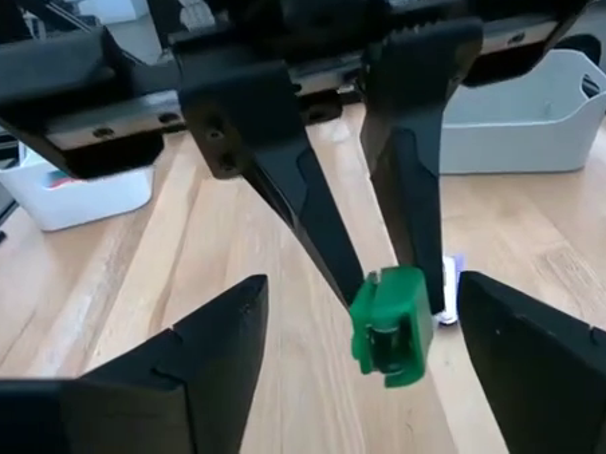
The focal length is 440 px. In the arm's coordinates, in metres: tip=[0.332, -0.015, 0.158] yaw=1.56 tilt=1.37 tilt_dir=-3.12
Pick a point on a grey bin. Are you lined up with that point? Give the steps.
Grey bin: pixel (522, 123)
Going straight down, the gripper lands at: (362, 289)
Offset right in the image ≈ 0.164 m
Offset up in the image ≈ 0.300 m
Image right, in the arm's axes = (cos(yaw), sin(yaw)) = (cos(1.56), sin(1.56)) = (0.011, 1.000)
Image up, in the arm's axes = (-sin(yaw), cos(yaw)) = (-1.000, 0.011)
Move = offset right × image right + offset up × image up = 0.164 × (0.011, 1.000) + 0.300 × (-1.000, 0.011) = (-0.298, 0.167) m
New position = tip + move = (0.332, -0.015) + (-0.298, 0.167) = (0.034, 0.152) m
Length of the move = √((-0.298)² + 0.167²) = 0.342 m
Lined up (within 0.02 m)? 0.342 ≥ 0.02, so no
